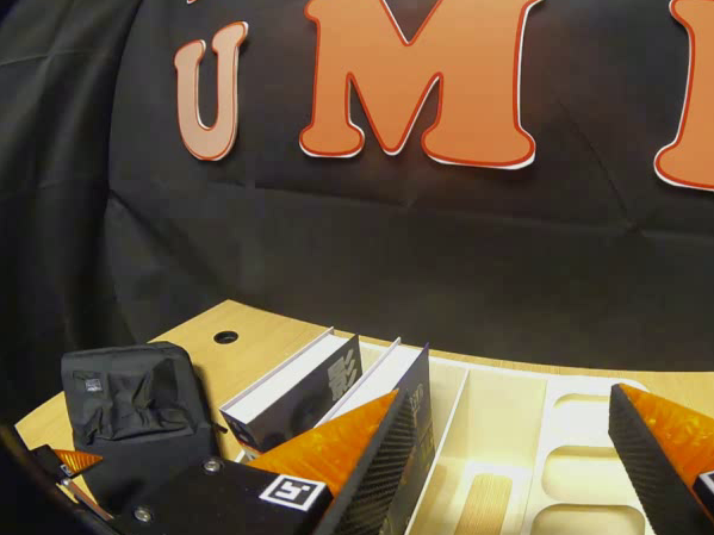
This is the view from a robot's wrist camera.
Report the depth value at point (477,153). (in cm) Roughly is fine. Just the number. 43
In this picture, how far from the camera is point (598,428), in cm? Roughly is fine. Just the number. 24
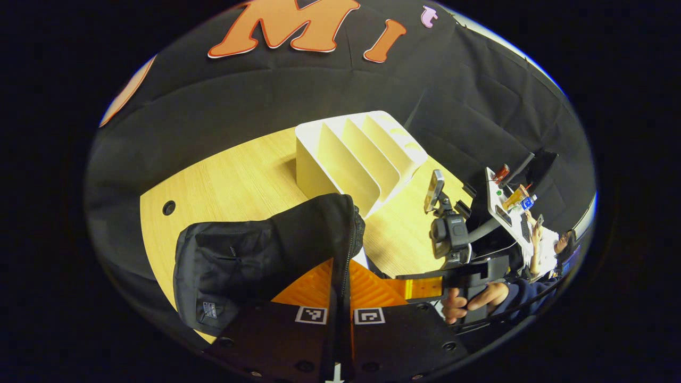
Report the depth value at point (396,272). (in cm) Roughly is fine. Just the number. 37
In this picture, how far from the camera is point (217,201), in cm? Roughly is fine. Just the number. 36
